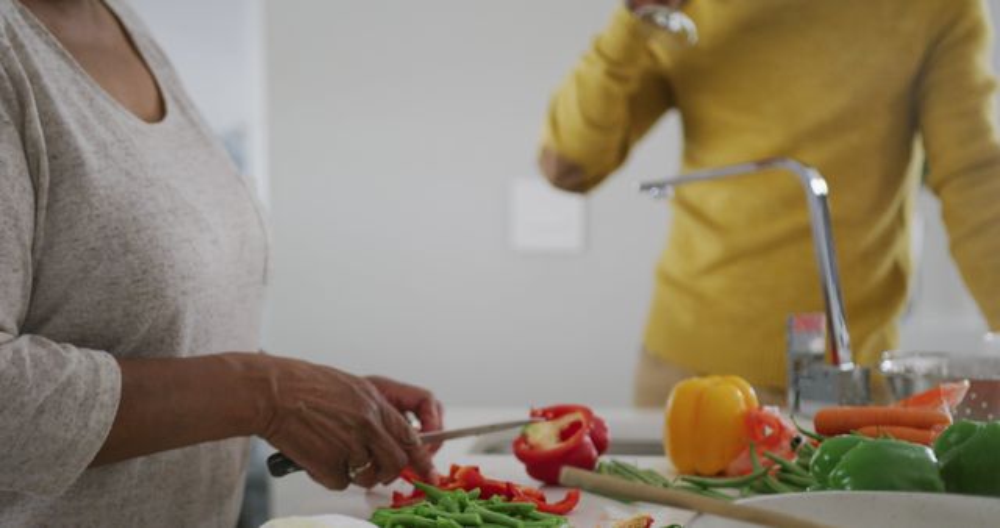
1. In three-dimensional space, how far apart are the yellow bell pepper at pixel (707, 422) and the knife at pixel (427, 438)?
0.26 m
2. Estimate the yellow bell pepper at pixel (707, 422)'s real width, not how big it looks in the image.
0.08 m
3. So how far away from us is the carrot at pixel (875, 417) in this picture?
1.44 m
4. Looking at this photo, what's the depth of the knife at pixel (427, 438)?
1.55 m
